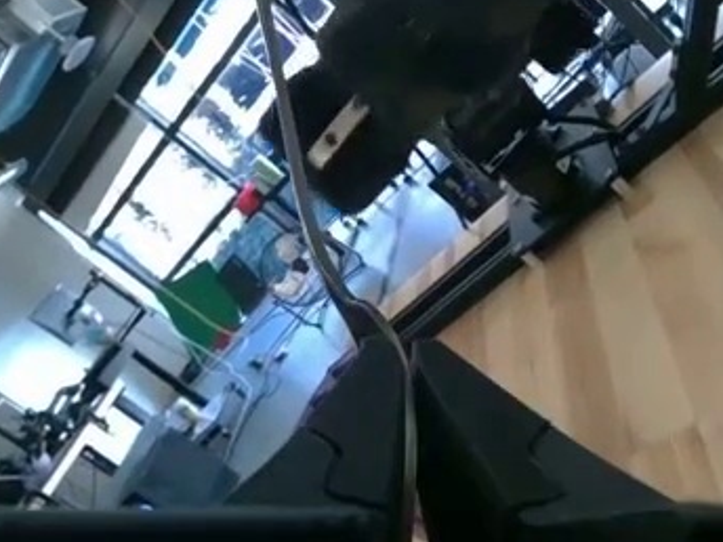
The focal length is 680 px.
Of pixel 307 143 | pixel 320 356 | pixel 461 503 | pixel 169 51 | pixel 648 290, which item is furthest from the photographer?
pixel 169 51

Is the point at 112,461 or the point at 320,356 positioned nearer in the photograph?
the point at 112,461

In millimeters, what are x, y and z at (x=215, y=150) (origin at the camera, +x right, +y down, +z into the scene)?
(-1097, -906, 5065)

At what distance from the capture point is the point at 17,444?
4.228 meters

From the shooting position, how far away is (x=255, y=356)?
514.8 centimetres

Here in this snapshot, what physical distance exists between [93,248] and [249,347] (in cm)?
147.4

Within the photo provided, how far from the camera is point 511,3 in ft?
0.796

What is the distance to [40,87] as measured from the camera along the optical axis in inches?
199.93

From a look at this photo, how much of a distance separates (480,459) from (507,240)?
0.694 metres

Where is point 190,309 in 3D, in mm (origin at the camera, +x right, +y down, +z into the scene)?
(-1304, 294, 5156)

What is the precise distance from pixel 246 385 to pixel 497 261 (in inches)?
175.80

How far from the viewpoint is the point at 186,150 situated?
509.0cm

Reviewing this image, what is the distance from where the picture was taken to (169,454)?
3.769 metres

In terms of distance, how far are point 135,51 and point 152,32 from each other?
19.3 centimetres

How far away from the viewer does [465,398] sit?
83 millimetres

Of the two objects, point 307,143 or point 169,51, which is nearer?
point 307,143

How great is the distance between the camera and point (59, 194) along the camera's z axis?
209.50 inches

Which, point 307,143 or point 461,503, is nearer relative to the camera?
point 461,503

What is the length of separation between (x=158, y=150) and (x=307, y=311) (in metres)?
1.668

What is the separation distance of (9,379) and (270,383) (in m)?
1.765

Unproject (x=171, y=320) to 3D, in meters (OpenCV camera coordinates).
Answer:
(-1.460, 0.378, 5.195)

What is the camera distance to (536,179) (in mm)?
654

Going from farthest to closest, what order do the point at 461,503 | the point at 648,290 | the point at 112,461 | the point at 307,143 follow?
the point at 112,461 → the point at 648,290 → the point at 307,143 → the point at 461,503
